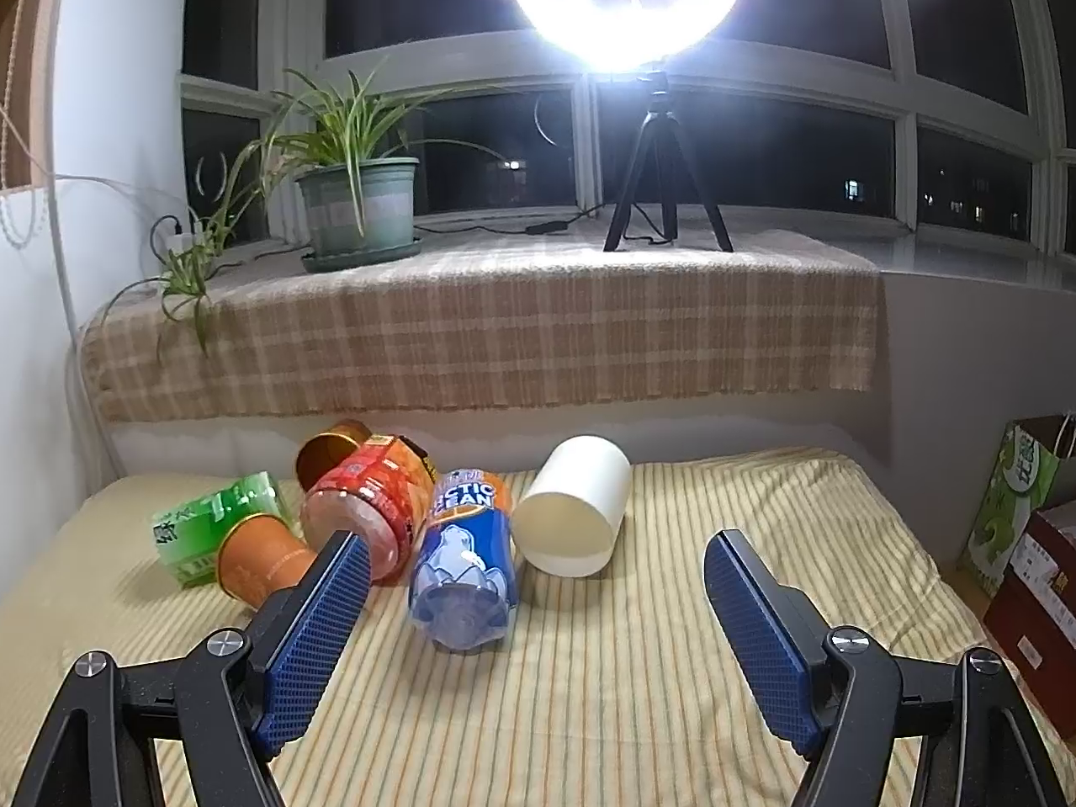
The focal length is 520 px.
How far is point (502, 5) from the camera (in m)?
0.939
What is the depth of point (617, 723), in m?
0.236
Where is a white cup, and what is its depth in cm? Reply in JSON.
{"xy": [572, 507], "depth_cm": 32.8}
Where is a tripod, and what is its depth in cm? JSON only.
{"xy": [669, 136], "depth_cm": 47.1}
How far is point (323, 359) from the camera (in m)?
0.470
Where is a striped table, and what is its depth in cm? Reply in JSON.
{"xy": [548, 723], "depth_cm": 23.9}
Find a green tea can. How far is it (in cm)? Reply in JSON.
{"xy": [212, 524], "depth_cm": 33.7}
